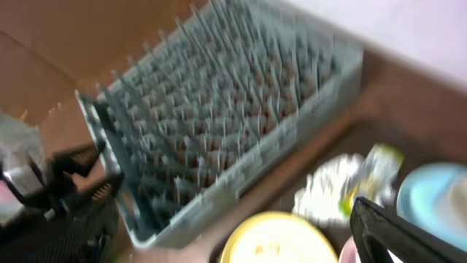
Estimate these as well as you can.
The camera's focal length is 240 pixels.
Query: Relative to my fingertips, how far to the side is the yellow plate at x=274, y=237? A rough figure will do.
Result: right 7 centimeters
Query: What's the distance from my viewpoint to the light blue bowl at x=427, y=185? A rough figure will do.
Result: ~34 centimeters
Query: Please say if the light blue bowl is on the left or right of the tool.
Result: right
Query: Going 50 centimeters along the direction the fingers point: short of the yellow plate still? Return a boolean.
Result: false
Query: For alignment with the yellow plate, how much vertical motion in the tool frame does the gripper need? A rough figure will do.
Result: down 25 centimeters
